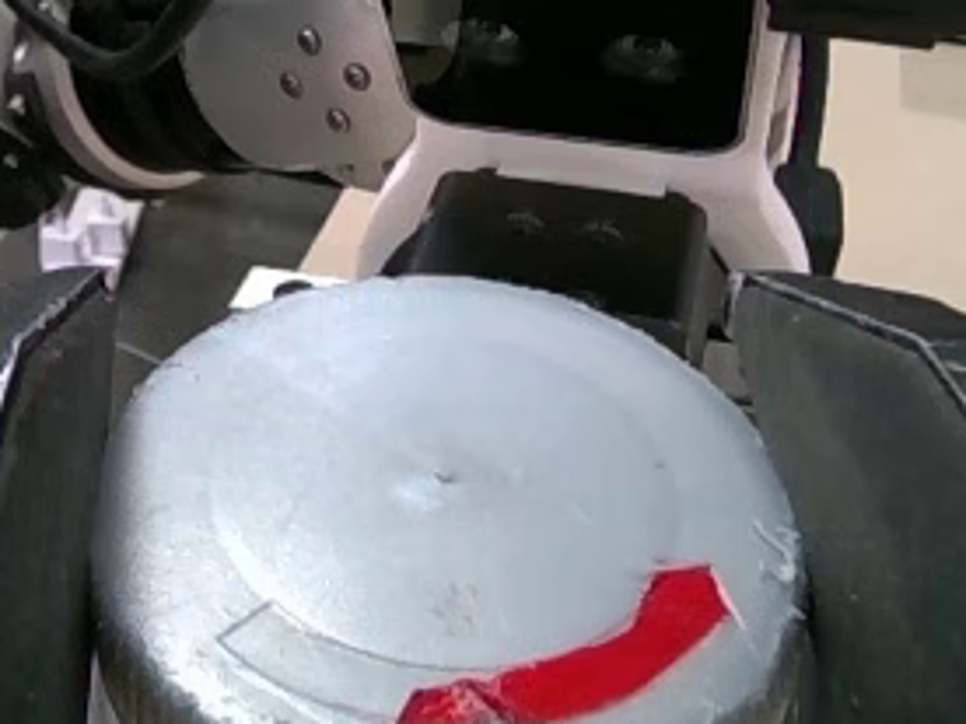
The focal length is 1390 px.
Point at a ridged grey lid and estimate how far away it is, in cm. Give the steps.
Position in the image: (439, 571)
Endpoints: (94, 568), (797, 649)
Size in the image = √((797 − 94)² + (649 − 568)²) = 708 px
Physical size ≈ 4.1 cm
Distance from the camera = focal length × physical size / size in the image = 1390 × 4.1 / 708 = 8.0 cm
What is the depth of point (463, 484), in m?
0.085
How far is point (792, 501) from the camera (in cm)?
9.1
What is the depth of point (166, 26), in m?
0.262
